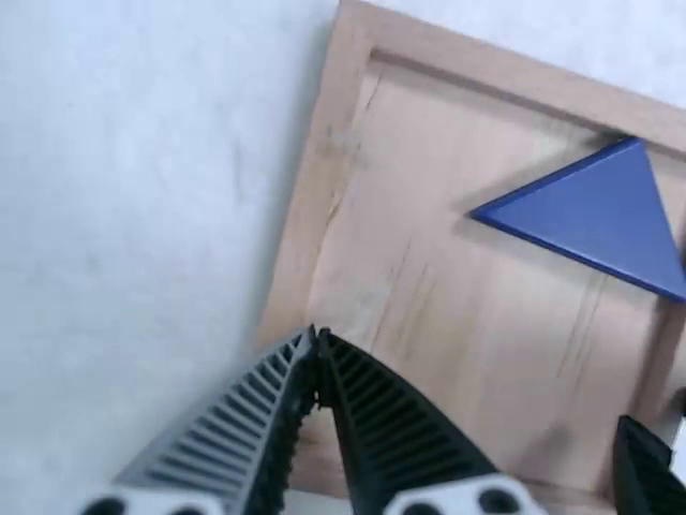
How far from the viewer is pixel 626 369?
0.457 ft

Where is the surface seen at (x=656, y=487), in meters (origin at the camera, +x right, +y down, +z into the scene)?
(0.068, 0.050, 0.105)

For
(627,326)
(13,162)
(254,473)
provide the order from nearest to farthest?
(254,473)
(13,162)
(627,326)

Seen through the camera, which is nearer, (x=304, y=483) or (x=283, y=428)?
(x=283, y=428)

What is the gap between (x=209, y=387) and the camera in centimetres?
12.9

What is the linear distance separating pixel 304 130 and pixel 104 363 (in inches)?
3.10

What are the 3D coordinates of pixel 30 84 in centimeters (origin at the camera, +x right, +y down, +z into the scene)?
(-7.5, -4.2, 11.6)

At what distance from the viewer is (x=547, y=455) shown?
13.9 centimetres

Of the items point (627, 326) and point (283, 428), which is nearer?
point (283, 428)

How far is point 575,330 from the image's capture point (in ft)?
0.448

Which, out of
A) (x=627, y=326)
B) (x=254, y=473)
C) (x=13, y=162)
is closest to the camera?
(x=254, y=473)

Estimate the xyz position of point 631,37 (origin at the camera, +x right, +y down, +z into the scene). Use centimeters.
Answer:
(7.8, -6.0, 13.0)

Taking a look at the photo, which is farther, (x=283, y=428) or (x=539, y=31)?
(x=539, y=31)

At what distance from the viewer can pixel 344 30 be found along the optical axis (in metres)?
0.117

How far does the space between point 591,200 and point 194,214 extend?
103 millimetres

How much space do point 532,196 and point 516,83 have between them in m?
0.029

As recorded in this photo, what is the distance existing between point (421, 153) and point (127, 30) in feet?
0.256

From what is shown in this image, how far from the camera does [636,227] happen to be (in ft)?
0.425

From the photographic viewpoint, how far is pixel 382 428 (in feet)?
0.302

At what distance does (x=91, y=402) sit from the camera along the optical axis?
12.6 cm

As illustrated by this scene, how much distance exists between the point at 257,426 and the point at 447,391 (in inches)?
2.44

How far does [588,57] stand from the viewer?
5.10 inches

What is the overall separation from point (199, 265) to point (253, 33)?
0.059 metres
